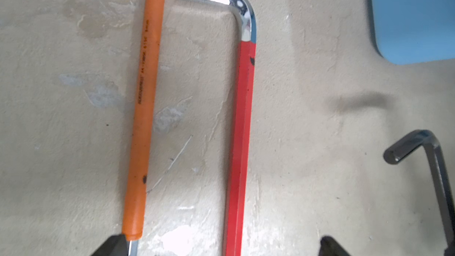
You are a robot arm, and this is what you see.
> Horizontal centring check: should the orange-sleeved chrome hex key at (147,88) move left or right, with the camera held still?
Right.
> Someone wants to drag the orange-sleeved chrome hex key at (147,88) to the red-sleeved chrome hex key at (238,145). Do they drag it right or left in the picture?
Right.
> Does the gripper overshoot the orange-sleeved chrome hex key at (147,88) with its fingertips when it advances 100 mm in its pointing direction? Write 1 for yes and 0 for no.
1
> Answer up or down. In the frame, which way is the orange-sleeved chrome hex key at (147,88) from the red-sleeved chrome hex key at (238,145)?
Up.
